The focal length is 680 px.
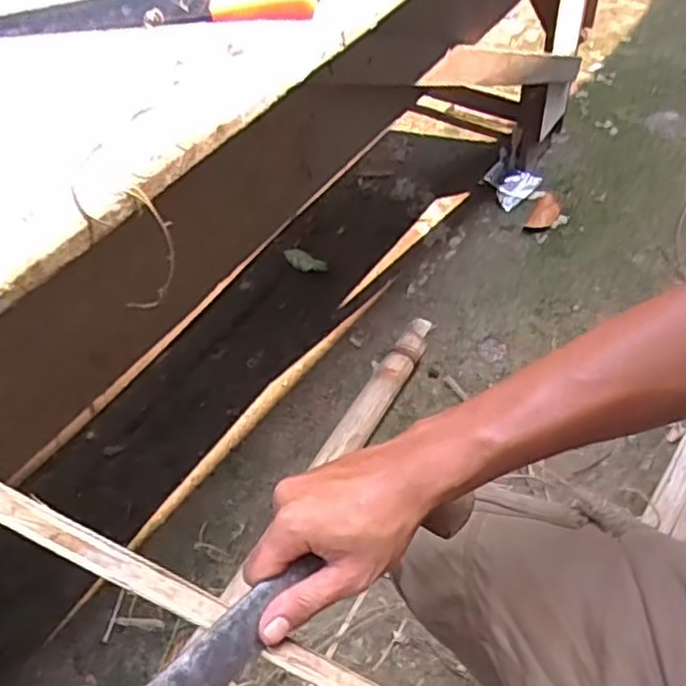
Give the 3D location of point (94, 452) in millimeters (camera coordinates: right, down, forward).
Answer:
(-432, 199, 1257)

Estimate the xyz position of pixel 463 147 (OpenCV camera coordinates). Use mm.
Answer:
(335, -521, 1853)

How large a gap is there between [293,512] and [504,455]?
0.127 meters

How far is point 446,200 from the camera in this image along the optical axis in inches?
62.46

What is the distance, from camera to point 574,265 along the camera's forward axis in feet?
4.714

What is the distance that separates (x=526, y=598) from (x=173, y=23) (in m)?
0.605

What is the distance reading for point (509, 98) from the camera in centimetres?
176.2

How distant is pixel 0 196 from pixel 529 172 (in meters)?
1.325

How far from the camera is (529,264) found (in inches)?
58.27

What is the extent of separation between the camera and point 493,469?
392 mm

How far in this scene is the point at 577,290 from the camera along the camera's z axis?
142.7 cm

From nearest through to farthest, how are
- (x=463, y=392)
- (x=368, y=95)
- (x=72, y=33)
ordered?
1. (x=72, y=33)
2. (x=368, y=95)
3. (x=463, y=392)

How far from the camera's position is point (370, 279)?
149.6 centimetres

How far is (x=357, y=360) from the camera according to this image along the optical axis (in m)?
1.364

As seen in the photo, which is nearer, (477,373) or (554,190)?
(477,373)

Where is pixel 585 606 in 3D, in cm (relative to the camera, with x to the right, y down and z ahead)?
(18.1, 19.7, 47.0)

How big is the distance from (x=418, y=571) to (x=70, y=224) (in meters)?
0.387

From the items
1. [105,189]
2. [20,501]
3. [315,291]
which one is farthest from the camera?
[315,291]

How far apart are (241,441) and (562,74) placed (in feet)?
3.244

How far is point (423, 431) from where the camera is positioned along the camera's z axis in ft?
1.343

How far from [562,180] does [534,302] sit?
38.8cm

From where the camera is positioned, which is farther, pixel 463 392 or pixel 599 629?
pixel 463 392

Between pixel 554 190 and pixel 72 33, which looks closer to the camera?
pixel 72 33
